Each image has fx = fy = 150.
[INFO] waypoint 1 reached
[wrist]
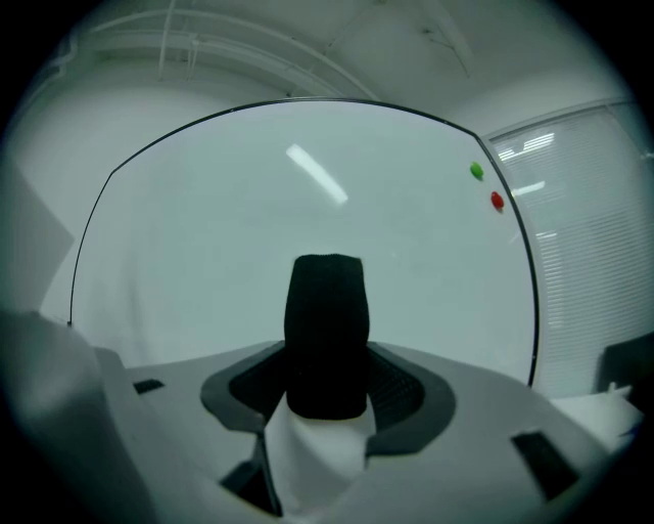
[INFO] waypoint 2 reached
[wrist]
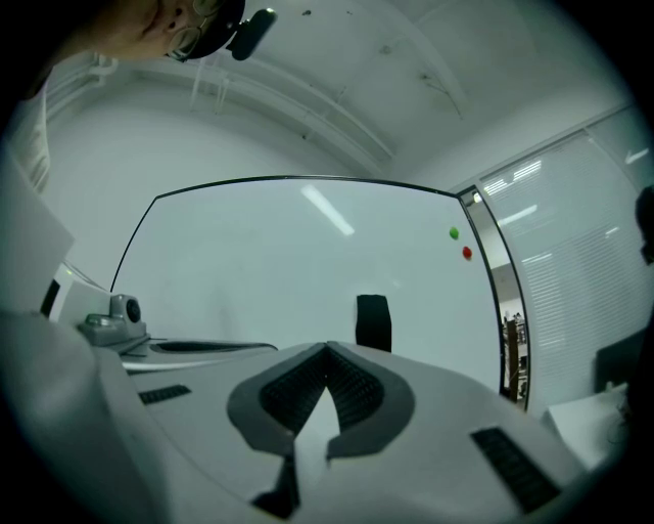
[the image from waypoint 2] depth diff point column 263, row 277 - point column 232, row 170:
-72 centimetres
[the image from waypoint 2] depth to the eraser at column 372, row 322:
22 centimetres
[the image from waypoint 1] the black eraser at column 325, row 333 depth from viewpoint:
8 centimetres
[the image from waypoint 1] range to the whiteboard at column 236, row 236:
16 centimetres
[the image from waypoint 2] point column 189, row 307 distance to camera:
25 centimetres
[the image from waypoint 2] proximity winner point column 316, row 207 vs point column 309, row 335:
point column 309, row 335
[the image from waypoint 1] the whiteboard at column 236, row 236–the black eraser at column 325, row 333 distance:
15 centimetres
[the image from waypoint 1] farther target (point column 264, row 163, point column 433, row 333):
point column 264, row 163
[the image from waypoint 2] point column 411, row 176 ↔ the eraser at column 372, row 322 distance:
190 centimetres
